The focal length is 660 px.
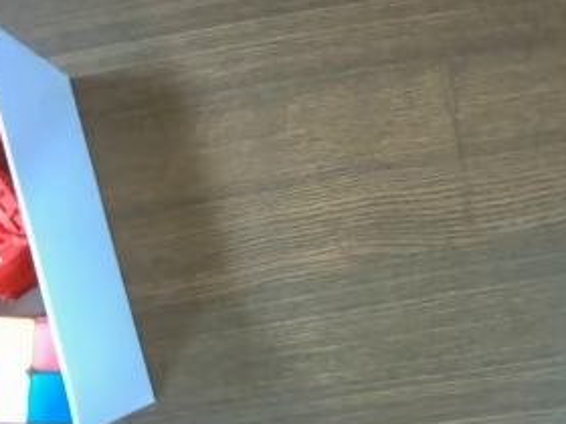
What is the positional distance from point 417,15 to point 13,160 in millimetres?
226

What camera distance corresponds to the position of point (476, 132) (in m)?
0.36

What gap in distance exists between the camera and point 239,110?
38.2 cm

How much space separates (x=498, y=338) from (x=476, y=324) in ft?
0.05

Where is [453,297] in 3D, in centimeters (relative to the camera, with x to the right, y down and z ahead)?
(9.4, 4.7, 35.1)

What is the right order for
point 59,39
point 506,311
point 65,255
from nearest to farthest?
point 65,255 < point 506,311 < point 59,39

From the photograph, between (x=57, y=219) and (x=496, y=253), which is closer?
(x=57, y=219)

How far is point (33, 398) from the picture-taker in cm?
32.3

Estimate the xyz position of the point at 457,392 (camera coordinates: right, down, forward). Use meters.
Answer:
(0.095, 0.098, 0.344)

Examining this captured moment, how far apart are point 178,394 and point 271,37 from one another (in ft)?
0.68

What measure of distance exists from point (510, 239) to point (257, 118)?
0.517 ft

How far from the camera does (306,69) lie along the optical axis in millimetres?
379

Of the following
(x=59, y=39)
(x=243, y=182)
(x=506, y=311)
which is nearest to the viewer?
(x=506, y=311)

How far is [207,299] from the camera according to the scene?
14.57 inches

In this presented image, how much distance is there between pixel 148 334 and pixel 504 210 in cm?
20.7

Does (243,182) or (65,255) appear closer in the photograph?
(65,255)

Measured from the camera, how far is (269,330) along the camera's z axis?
1.191 feet

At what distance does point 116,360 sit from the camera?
0.33 metres

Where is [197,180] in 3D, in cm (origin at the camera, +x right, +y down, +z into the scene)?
(-4.6, -1.7, 38.0)

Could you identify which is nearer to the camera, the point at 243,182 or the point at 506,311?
the point at 506,311

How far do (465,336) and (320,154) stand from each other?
129 mm

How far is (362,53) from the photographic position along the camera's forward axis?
37.6cm

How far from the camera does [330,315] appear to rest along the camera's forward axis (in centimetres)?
35.9
